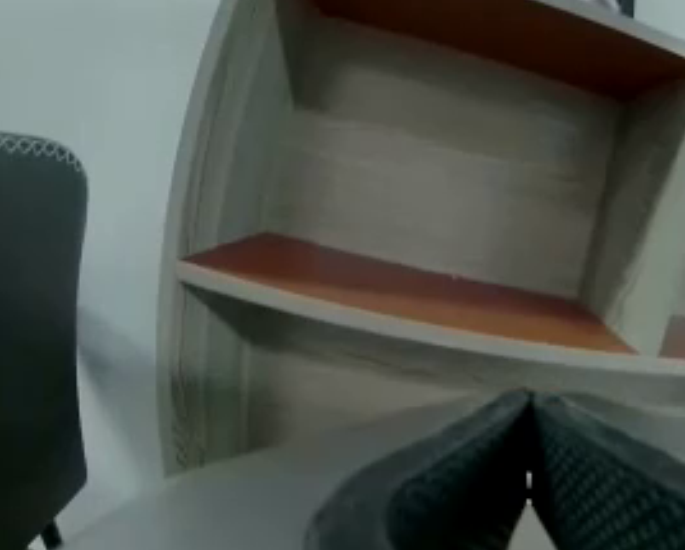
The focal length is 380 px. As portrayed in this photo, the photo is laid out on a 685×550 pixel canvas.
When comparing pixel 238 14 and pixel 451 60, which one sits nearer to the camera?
pixel 238 14

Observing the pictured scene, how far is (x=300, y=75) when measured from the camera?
33.3 cm

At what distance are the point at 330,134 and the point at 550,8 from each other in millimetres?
217

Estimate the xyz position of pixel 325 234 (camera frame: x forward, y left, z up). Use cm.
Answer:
(36.4, 1.5, 3.6)

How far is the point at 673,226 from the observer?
17.9 centimetres

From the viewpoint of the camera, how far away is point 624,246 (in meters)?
0.240

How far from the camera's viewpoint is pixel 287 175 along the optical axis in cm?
36.1

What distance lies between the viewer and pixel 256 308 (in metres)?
0.390

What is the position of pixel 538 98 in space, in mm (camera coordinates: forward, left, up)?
(289, -164, 158)

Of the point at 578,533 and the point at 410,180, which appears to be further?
the point at 410,180

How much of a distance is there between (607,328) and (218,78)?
320mm

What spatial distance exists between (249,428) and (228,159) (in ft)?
0.937

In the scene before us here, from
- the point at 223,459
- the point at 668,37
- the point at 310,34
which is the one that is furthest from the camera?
the point at 223,459

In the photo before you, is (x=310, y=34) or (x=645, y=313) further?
(x=310, y=34)

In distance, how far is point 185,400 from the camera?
0.297 meters

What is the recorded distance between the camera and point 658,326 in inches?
7.56

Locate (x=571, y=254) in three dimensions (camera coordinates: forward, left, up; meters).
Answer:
(0.314, -0.206, 0.014)

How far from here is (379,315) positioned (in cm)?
23.2

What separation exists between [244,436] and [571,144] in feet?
1.438

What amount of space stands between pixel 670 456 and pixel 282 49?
1.094ft

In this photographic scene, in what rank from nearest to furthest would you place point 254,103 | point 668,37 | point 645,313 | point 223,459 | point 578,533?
1. point 578,533
2. point 668,37
3. point 645,313
4. point 254,103
5. point 223,459

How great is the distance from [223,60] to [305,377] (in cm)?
28.7

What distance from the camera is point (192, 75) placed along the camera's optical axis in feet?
1.209
